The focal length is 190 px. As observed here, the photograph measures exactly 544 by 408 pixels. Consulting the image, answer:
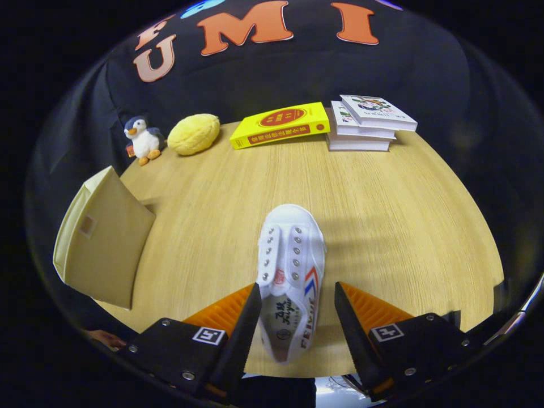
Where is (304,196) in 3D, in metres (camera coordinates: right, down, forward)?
(0.055, -0.015, 0.317)

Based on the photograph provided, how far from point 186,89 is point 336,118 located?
68.4cm

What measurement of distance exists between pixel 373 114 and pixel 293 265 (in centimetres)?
37.0

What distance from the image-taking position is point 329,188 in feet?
1.036

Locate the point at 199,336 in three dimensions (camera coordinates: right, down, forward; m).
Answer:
(-0.039, 0.072, 0.063)

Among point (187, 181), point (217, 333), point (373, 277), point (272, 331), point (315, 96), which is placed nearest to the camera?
point (217, 333)

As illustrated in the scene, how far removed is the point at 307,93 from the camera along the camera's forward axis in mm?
576

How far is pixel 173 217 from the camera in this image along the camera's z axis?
0.356 metres

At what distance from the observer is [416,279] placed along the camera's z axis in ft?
0.580

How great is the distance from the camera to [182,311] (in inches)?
8.49

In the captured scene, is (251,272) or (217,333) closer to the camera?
(217,333)

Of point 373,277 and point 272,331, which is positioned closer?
point 272,331

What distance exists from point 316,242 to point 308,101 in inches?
25.21

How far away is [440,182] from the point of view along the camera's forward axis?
263 mm

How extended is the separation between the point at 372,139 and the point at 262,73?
521 mm

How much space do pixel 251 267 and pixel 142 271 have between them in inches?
9.24

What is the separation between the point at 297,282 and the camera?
164 millimetres

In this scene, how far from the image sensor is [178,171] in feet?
1.548

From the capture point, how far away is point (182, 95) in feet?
2.058

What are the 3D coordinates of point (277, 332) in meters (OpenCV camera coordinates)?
(0.001, 0.132, 0.130)

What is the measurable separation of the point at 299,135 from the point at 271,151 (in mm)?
79

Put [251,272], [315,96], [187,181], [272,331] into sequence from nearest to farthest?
[272,331] → [251,272] → [187,181] → [315,96]

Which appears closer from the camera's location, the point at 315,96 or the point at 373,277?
the point at 373,277
